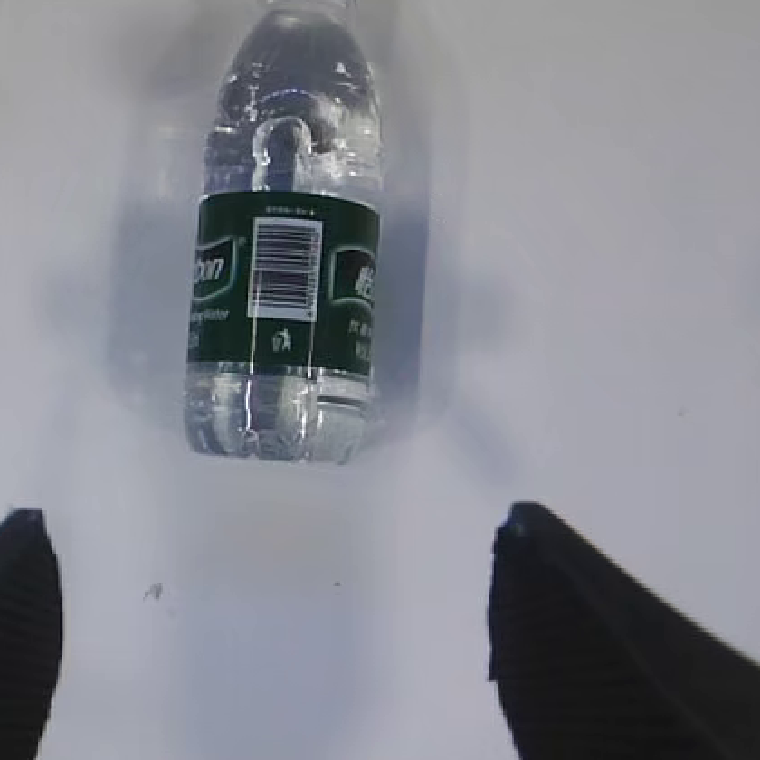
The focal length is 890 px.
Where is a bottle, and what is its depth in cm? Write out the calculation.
Position in the image: (279, 380)
Edge pixels: (204, 199), (376, 206)
Size in the image = sqrt((376 - 204)^2 + (206 - 199)^2) = 172 px
Physical size ≈ 5.5 cm
Distance from the camera = focal length * physical size / size in the image = 890 * 5.5 / 172 = 28.5 cm
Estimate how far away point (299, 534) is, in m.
0.316
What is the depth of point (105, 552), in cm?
32.5
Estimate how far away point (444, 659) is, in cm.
30.4
